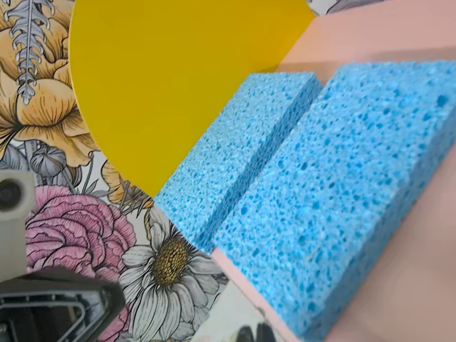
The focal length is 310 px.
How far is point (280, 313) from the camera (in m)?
0.116
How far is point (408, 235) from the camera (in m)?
0.115
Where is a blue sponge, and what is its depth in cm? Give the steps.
Position in the image: (308, 229)
Opposite edges: (263, 296), (422, 63)
Size in the image = sqrt((422 - 263)^2 + (296 - 63)^2) = 282 px
Real size ≈ 11.7 cm
Depth = focal length * real size / size in the image = 310 * 11.7 / 282 = 12.9 cm
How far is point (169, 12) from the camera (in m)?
0.212
